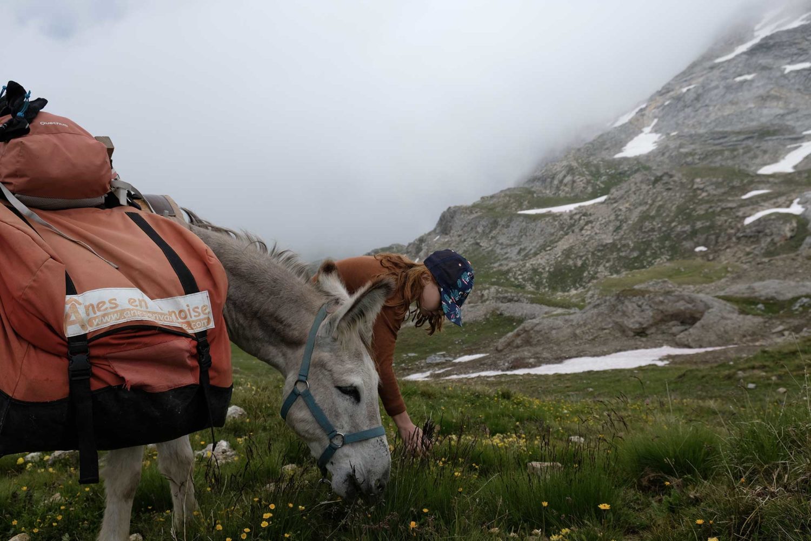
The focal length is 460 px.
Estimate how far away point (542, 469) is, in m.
4.484
